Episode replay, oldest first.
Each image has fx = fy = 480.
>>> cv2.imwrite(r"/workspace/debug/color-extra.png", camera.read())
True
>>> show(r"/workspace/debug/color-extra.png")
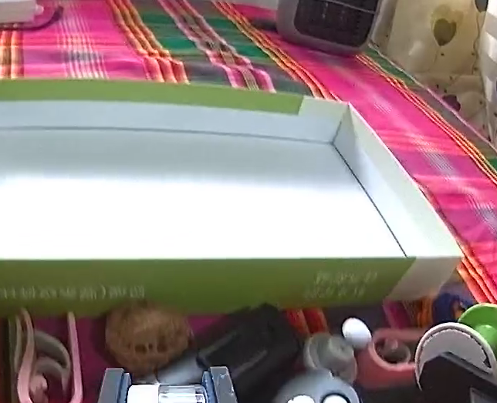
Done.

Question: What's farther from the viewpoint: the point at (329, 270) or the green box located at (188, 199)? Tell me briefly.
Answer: The more distant is the green box located at (188, 199).

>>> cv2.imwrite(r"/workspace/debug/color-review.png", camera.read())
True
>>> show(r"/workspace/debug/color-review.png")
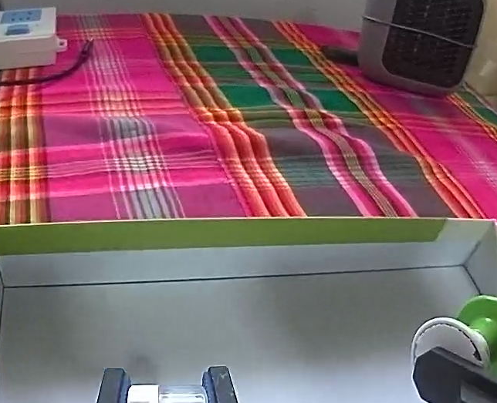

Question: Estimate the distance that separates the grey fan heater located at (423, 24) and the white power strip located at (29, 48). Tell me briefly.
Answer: I'd say 33.0 centimeters.

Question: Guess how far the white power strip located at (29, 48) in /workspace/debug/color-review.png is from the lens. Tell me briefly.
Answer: I'd say 31.7 centimeters.

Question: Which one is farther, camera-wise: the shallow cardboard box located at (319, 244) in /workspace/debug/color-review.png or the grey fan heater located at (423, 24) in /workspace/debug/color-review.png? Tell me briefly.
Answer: I'd go with the grey fan heater.

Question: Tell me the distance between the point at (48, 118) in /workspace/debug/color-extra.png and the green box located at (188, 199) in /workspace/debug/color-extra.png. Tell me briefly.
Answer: roughly 10.2 centimeters

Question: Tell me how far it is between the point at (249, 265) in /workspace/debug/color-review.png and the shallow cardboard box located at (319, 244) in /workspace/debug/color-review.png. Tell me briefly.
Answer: About 3.2 centimeters.

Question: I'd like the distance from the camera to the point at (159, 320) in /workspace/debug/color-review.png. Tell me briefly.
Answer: That's 18.0 centimeters.

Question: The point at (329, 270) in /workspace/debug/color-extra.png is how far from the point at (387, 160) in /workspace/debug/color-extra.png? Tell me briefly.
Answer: About 11.6 centimeters apart.

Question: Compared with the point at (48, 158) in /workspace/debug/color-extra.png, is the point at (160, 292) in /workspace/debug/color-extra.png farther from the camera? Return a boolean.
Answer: False

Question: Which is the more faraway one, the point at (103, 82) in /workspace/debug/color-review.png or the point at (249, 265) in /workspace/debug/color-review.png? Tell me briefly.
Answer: The point at (103, 82) in /workspace/debug/color-review.png, by depth.

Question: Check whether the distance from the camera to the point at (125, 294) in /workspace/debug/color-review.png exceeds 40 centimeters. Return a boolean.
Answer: False

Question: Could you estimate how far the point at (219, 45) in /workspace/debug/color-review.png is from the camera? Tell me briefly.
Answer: About 42.1 centimeters.

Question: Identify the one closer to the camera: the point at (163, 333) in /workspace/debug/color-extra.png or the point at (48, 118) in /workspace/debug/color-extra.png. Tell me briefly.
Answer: The point at (163, 333) in /workspace/debug/color-extra.png is in front.

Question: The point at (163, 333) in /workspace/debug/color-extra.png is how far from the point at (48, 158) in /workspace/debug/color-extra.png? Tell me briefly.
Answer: approx 14.2 centimeters

